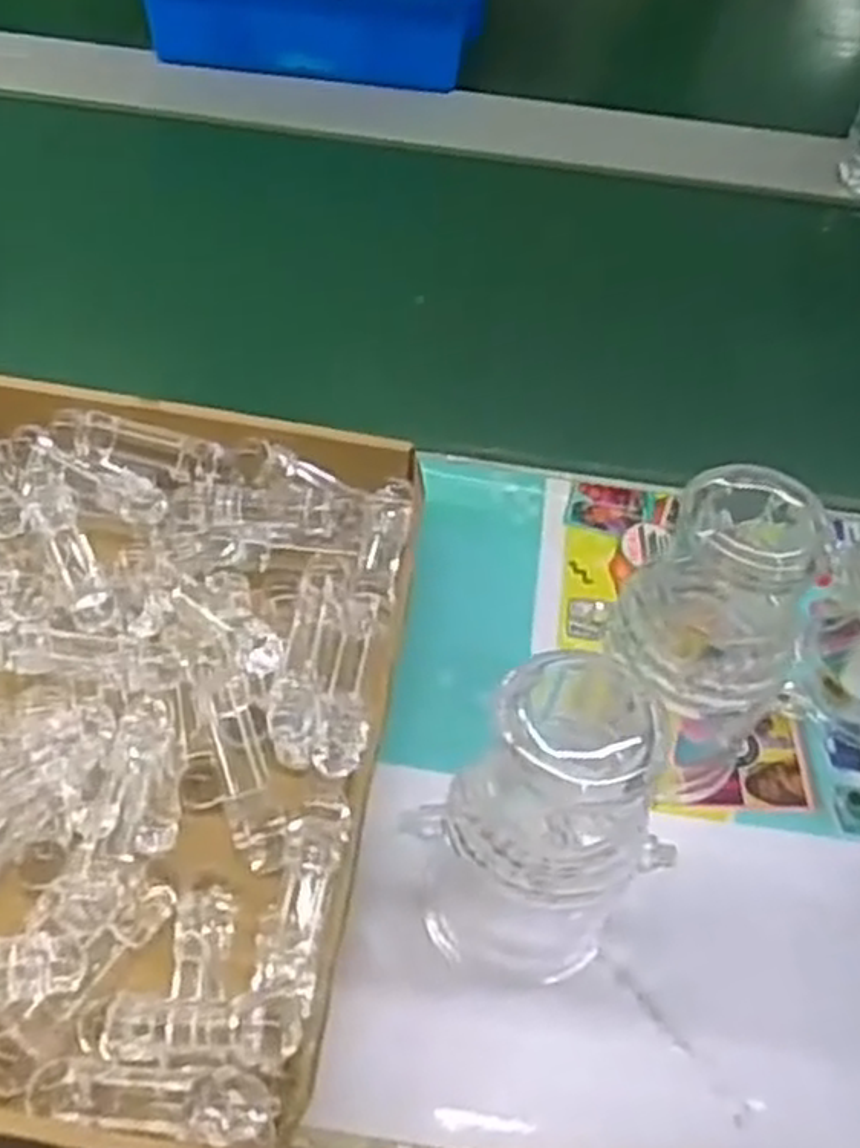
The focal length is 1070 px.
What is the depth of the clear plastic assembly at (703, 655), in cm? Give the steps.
Edges: (809, 491), (656, 799)
Real size ≈ 14.1 cm
Size in pixels = √((809 - 656)² + (799 - 491)²) = 344 px
Distance = focal length · real size / size in pixels = 1070 · 14.1 / 344 = 43.9 cm
